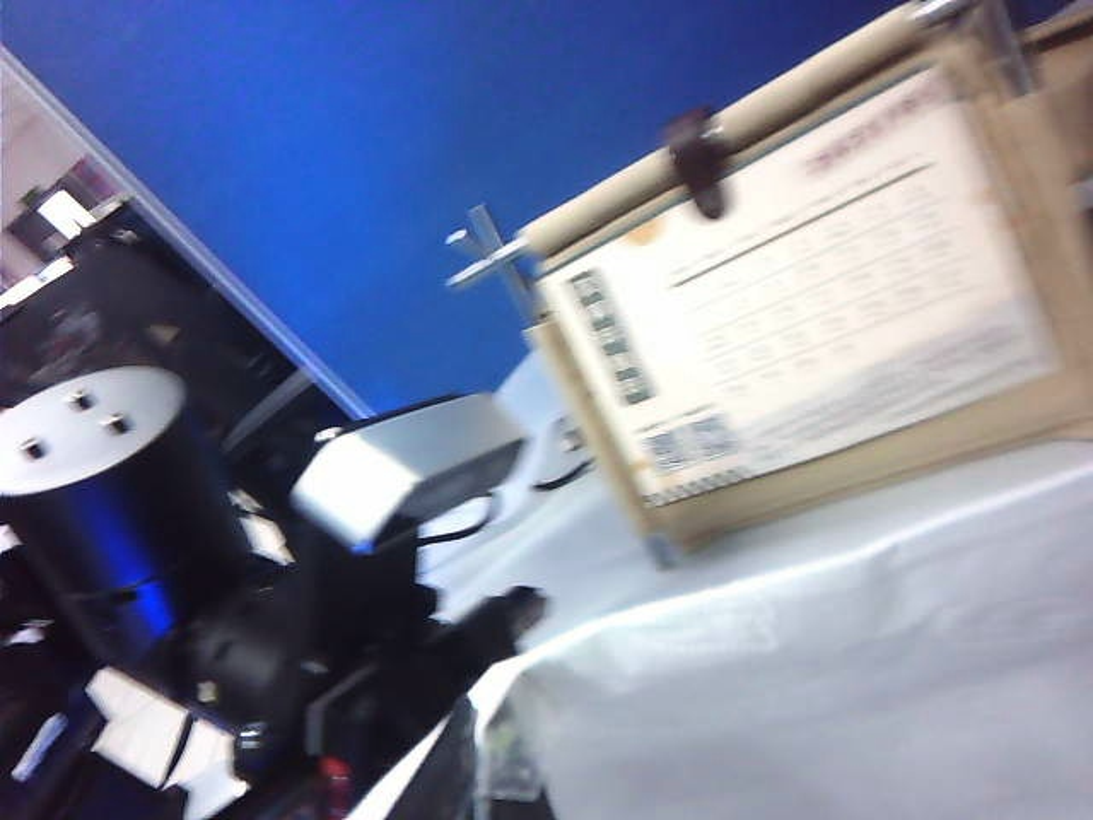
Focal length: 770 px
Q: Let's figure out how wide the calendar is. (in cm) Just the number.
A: 11.2
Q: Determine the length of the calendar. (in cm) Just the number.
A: 16.5
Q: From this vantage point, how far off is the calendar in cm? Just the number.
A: 27.8
